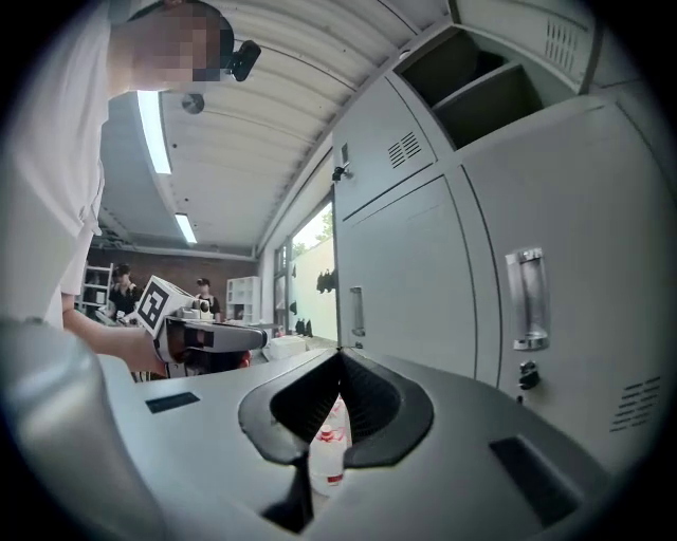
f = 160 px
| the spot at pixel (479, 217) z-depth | 163 mm. |
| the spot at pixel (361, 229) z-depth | 352 mm. |
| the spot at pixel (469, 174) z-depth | 170 mm. |
